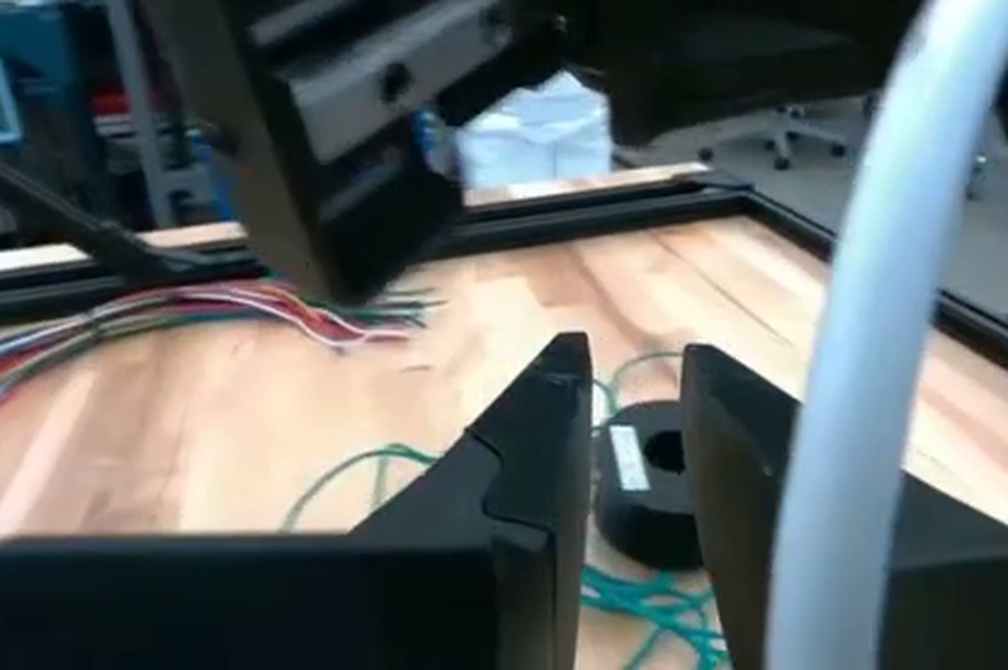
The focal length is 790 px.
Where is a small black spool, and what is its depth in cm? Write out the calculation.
Pixel: (644, 520)
Edge pixels: (629, 407), (652, 566)
Size in the image = sqrt((652 - 629)^2 + (566 - 407)^2) = 161 px
Physical size ≈ 6.6 cm
Depth = focal length * physical size / size in the image = 790 * 6.6 / 161 = 32.4 cm
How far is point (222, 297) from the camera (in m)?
0.564
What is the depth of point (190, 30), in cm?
8.7
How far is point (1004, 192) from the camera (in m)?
3.114
